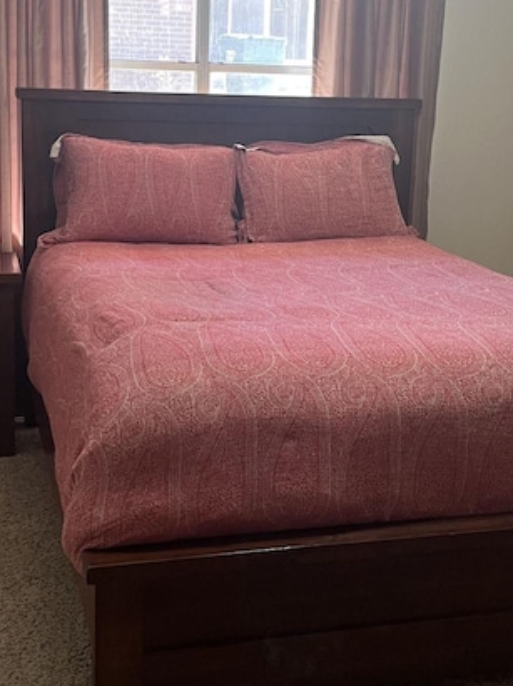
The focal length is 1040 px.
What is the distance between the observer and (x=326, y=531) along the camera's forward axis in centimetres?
217

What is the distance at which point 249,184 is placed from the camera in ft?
12.5

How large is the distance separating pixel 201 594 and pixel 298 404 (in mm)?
431

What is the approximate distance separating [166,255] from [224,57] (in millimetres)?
1180

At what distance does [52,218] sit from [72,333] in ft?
4.39

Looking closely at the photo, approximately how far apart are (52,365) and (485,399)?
1222 millimetres

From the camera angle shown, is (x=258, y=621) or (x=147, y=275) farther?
(x=147, y=275)

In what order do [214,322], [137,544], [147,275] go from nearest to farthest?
[137,544]
[214,322]
[147,275]

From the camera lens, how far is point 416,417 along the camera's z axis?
86.0 inches

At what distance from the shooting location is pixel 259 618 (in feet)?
7.17

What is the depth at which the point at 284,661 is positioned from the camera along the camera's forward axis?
7.32 feet

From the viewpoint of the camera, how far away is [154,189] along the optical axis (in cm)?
364

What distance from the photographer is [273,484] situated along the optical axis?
6.94ft

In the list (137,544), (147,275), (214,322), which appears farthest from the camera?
(147,275)

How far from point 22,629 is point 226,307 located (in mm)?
945

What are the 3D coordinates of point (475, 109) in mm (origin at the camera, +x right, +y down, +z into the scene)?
(954, -1015, 4443)

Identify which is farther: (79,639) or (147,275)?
(147,275)

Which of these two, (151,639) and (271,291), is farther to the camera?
(271,291)

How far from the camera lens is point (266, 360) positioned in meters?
2.22

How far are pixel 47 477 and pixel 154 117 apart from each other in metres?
1.40

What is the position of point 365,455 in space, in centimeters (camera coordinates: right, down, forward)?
(23, 23, 217)

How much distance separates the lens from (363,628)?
2261mm

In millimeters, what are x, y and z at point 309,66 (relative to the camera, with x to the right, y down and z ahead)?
(223, -1155, 4264)
